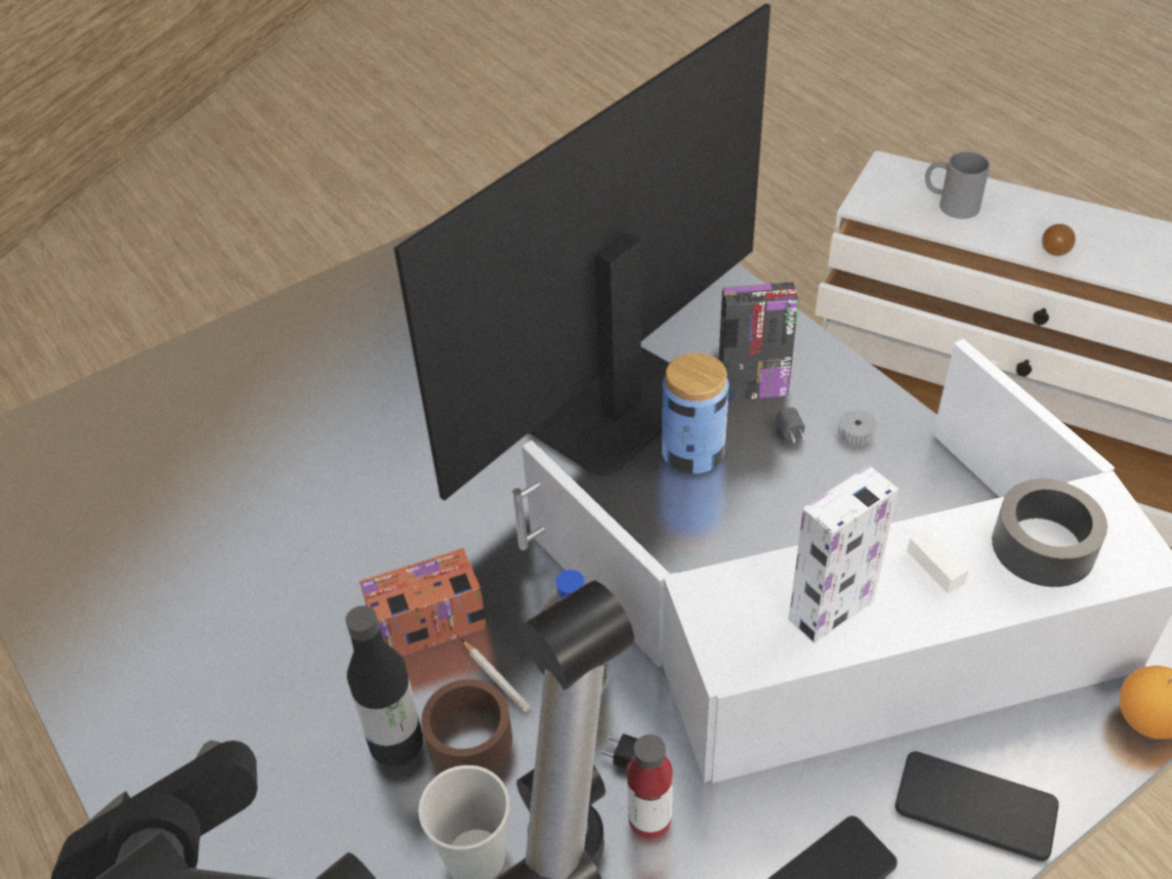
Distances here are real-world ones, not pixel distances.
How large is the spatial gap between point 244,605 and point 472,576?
29.5cm

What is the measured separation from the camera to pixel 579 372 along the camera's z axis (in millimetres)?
1623

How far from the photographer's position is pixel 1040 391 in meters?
2.402

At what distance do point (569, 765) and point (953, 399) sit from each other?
0.850 meters

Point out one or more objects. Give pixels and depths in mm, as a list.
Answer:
- bottle (382, 691): 1274 mm

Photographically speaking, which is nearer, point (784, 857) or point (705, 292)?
point (784, 857)

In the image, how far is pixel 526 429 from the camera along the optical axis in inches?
62.64

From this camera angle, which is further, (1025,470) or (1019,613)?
(1025,470)

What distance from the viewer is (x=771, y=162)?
319.7cm

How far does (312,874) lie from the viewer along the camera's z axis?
1295 millimetres

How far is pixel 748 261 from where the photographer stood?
9.629 feet

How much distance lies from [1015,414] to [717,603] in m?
0.466

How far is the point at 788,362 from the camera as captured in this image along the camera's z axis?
5.548 feet

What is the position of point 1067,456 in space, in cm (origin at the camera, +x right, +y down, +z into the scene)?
(54.7, 1.9, 145.0)

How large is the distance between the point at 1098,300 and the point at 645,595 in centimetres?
131.4

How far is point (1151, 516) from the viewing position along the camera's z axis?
90.18 inches

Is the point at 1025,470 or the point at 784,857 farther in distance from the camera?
the point at 1025,470

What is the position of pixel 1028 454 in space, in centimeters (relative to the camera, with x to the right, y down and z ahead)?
(52.4, 1.8, 151.2)
